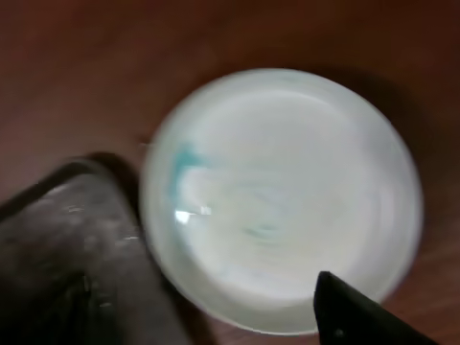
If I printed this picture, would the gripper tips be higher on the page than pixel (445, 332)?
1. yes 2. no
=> 1
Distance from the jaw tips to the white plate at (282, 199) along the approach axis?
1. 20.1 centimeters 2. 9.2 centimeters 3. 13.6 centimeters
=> 3
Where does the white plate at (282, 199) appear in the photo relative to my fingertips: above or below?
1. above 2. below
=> 1
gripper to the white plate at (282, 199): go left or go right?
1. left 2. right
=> 2
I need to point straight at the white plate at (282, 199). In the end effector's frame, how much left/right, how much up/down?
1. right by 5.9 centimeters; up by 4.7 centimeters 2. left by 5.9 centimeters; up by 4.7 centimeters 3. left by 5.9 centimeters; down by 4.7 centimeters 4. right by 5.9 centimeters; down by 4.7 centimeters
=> 4
